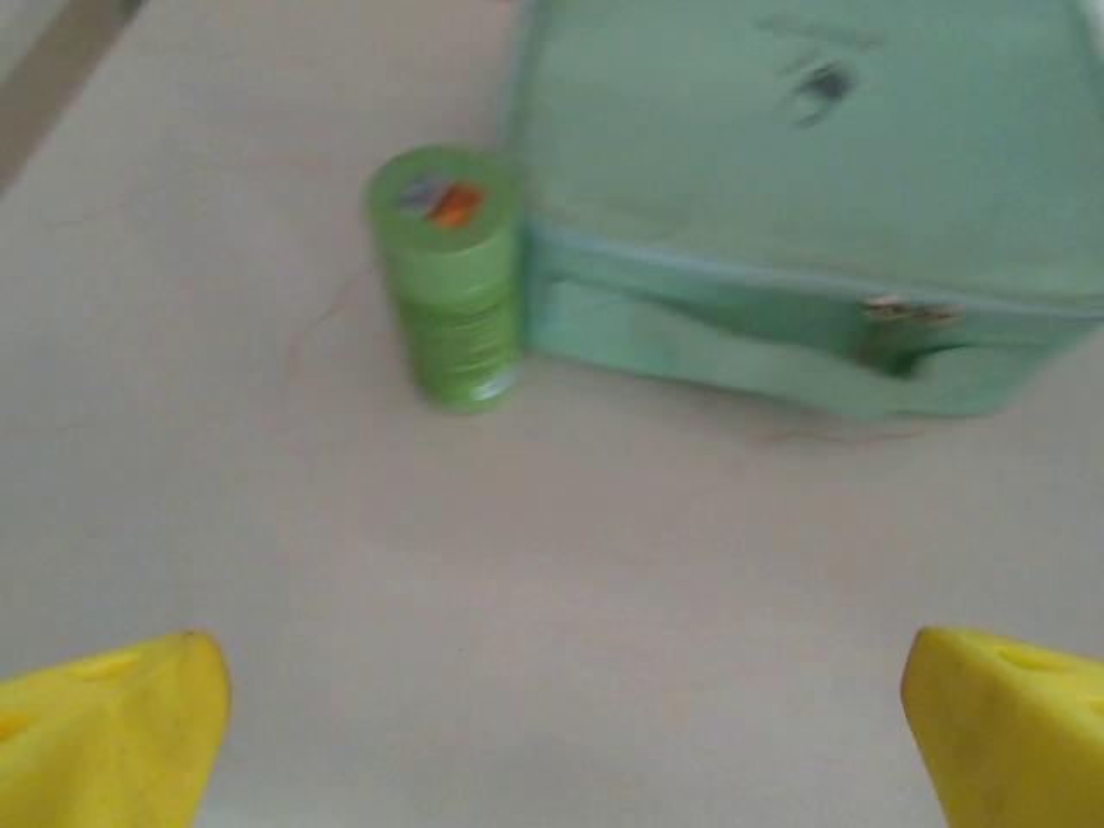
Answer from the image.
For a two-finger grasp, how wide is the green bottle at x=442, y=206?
4.5 cm.
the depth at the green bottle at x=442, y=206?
21.8 cm.
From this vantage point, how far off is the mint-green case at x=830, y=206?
25.0 cm.
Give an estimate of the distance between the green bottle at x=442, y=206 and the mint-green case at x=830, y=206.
14.3 cm.
